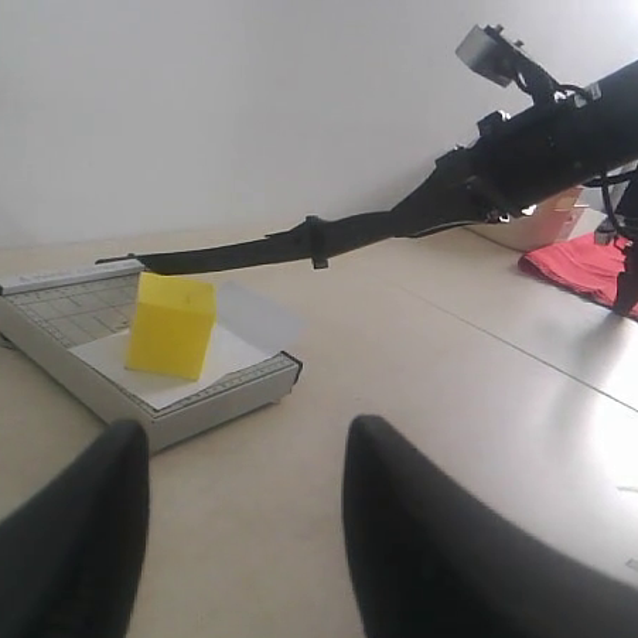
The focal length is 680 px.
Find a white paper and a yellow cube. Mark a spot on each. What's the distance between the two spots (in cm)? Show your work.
White paper: at (229, 354), depth ≈ 59.7 cm
Yellow cube: at (173, 324), depth ≈ 52.1 cm
Offset across the image ≈ 5.0 cm
Depth offset = 59.7 − 52.1 = 7.6 cm
Total distance = √(offset across the image² + depth offset²) = √(5.0² + 7.6²) = 9.1 cm
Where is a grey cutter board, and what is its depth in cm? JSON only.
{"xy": [53, 311], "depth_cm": 58.9}
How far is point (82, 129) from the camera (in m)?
0.759
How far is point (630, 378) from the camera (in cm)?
88.3
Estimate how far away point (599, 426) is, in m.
0.740
